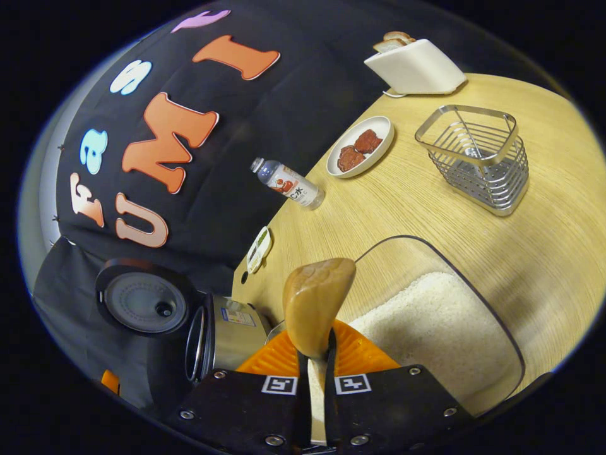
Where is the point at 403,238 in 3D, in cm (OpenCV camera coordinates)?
(12.9, 1.6, 23.9)

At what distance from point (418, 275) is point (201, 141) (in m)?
0.696

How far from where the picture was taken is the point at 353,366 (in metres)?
0.076

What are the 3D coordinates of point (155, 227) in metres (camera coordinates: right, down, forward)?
(-0.637, -0.002, 0.703)

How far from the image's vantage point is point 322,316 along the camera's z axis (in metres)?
0.087

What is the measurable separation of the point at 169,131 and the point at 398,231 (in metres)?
0.726

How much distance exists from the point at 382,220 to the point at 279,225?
40.7cm

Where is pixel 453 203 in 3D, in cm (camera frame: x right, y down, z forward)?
(18.1, -3.4, 19.3)

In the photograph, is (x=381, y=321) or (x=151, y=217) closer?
(x=381, y=321)

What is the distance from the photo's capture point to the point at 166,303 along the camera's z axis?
32.6cm

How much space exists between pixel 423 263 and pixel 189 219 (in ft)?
2.599

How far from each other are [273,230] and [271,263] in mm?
153

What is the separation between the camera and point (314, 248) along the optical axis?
0.404m

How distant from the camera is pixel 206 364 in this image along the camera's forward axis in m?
0.188

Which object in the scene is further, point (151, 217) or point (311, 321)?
point (151, 217)

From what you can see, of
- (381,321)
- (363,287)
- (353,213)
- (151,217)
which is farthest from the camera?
(151,217)

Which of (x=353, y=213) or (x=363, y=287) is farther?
(x=353, y=213)

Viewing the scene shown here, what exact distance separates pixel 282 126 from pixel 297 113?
66 millimetres

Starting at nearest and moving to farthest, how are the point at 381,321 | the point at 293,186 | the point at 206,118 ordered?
the point at 381,321
the point at 293,186
the point at 206,118

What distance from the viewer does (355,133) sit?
0.464 m

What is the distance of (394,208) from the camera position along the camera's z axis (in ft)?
0.909

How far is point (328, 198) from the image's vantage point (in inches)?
18.09

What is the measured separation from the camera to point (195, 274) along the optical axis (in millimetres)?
907
